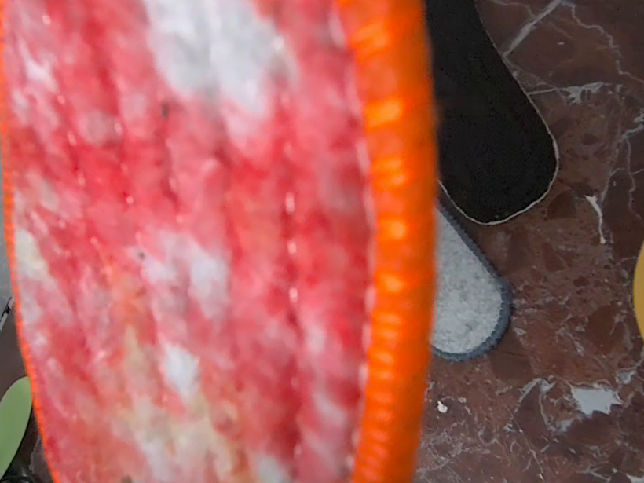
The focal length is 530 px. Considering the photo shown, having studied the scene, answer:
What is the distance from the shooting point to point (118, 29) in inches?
2.42

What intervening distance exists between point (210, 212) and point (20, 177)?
1.66 inches

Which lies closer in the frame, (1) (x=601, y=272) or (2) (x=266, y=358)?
(2) (x=266, y=358)

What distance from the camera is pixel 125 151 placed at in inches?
2.67

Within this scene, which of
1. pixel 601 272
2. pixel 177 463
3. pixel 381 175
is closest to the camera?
pixel 381 175

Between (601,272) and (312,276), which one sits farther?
(601,272)

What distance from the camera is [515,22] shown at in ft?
1.20

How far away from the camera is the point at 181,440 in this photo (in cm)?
7.7

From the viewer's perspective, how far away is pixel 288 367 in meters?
0.06

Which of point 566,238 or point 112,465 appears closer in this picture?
point 112,465

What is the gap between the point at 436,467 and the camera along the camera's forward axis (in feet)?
1.06

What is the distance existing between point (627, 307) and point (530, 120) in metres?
0.11

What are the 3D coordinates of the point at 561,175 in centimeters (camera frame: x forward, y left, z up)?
(33.1, -13.6, 3.6)

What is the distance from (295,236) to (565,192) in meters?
0.31

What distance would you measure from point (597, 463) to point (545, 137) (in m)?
0.17

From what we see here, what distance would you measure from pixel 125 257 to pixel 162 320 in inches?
0.41

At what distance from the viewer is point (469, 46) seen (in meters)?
0.37

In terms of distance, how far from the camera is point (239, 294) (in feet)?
0.20

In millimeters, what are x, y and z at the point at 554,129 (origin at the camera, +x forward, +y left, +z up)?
(339, -135, 62)

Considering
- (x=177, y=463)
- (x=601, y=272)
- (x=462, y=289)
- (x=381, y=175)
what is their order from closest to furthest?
(x=381, y=175)
(x=177, y=463)
(x=601, y=272)
(x=462, y=289)

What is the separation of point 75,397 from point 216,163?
5.7cm

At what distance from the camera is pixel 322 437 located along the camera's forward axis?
2.38 inches

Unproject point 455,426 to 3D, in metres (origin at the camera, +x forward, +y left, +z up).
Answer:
(0.326, -0.075, -0.102)
